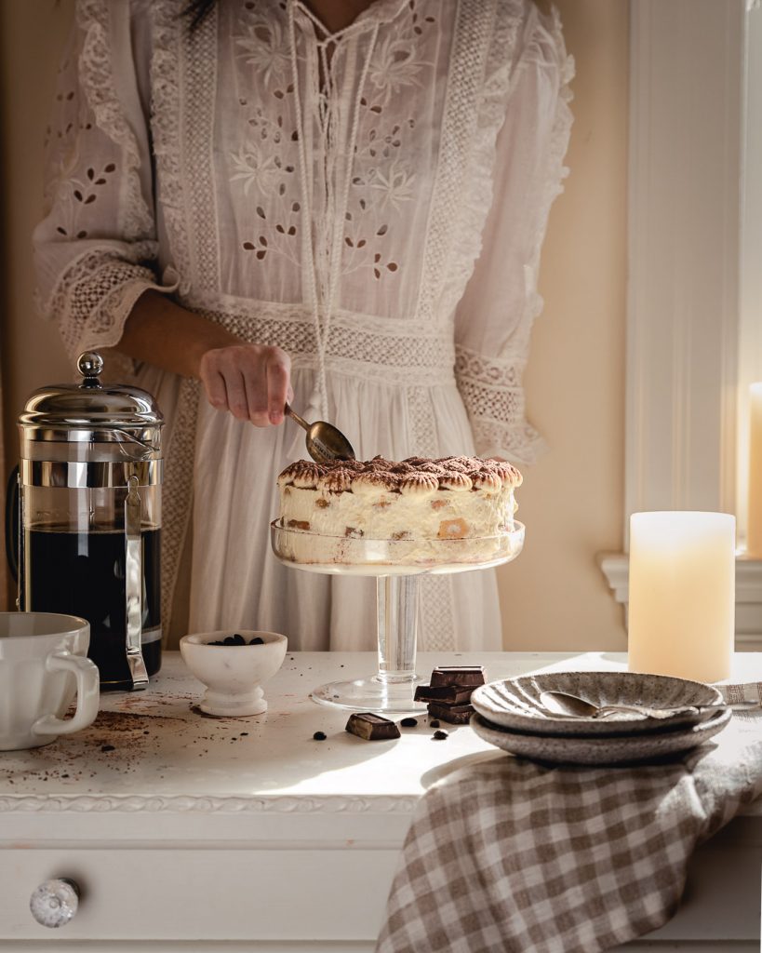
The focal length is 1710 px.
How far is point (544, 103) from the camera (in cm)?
174.9
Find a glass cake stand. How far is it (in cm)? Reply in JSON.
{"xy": [389, 597], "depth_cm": 134.2}
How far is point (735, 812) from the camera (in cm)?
109.9
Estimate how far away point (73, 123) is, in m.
1.708
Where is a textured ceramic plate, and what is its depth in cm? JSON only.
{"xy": [600, 744], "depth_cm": 110.0}
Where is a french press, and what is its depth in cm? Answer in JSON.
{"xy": [95, 517], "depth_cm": 136.5}
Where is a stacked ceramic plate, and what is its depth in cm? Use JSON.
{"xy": [591, 732], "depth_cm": 110.9}
